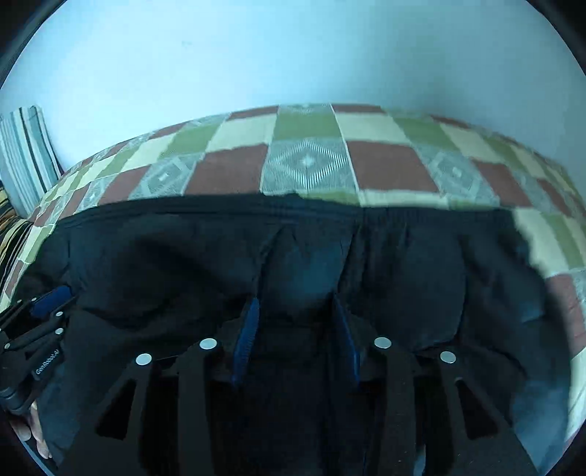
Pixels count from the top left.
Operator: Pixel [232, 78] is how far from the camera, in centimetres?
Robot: 35.8 cm.
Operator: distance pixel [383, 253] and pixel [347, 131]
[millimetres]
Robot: 232 mm.
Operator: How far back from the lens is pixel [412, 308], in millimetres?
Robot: 122 mm.
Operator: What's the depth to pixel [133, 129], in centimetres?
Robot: 42.9 cm.
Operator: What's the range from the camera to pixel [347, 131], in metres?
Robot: 0.296 m.
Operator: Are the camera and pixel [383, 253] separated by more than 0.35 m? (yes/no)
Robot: No.
